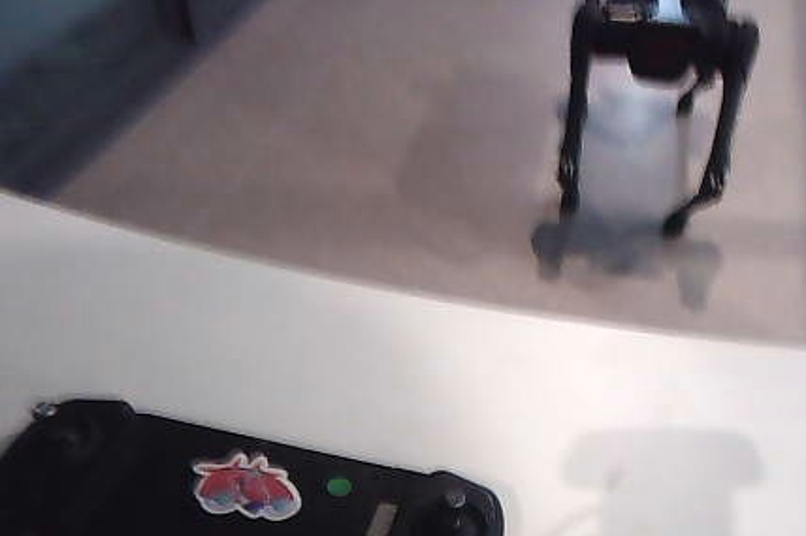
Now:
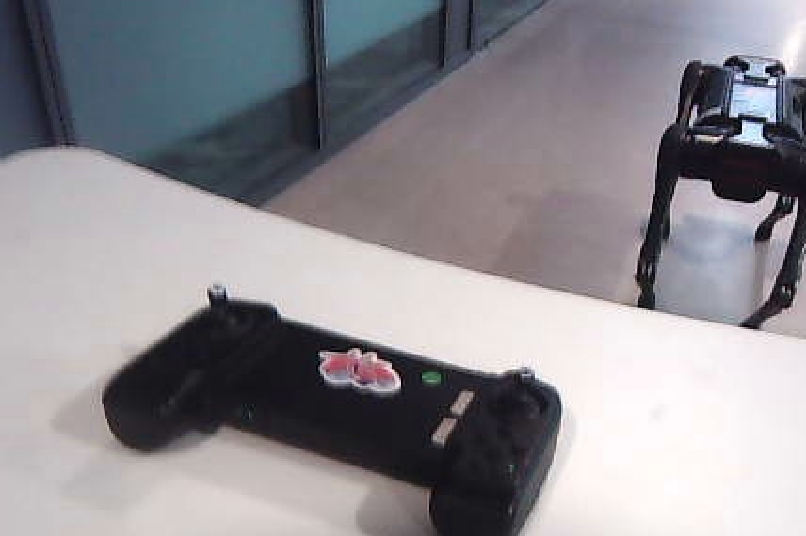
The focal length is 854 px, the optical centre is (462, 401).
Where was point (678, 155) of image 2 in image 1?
[593, 37]
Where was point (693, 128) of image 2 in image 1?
[608, 7]
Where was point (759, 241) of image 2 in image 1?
[681, 115]
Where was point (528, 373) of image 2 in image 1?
[457, 475]
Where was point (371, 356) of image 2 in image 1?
[261, 463]
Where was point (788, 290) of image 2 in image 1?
[717, 181]
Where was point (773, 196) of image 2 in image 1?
[693, 66]
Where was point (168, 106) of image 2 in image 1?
[9, 16]
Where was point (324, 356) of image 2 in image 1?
[200, 471]
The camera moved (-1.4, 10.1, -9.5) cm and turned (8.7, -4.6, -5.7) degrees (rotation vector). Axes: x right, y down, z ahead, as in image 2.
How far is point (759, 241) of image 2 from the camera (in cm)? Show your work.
In image 1: (681, 115)
Lens distortion: small
Corrected for the turn = (681, 115) rotated by (-8.7, 4.6, 5.7) degrees = (767, 274)
Parallax in y = 274 - 241 = 33 px
Pixels from centre = 274 - 401 = -127 px
Depth = (focal length * move down - pixels from centre * move ahead) / parallax = (854 * 10.1 - (-127) * (-9.5)) / 33 = (8625.4 - 1206.5) / 33 = 7418.9 / 33 = 224.8 cm
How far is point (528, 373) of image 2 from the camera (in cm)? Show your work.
In image 1: (457, 475)
Lens distortion: small
Corrected for the turn = (457, 475) rotated by (-8.7, 4.6, 5.7) degrees = (512, 611)
Parallax in y = 611 - 373 = 238 px
Pixels from centre = 611 - 401 = 210 px
Depth = (focal length * move down - pixels from centre * move ahead) / parallax = (854 * 10.1 - 210 * (-9.5)) / 238 = (8625.4 - (-1995)) / 238 = 10620.4 / 238 = 44.6 cm
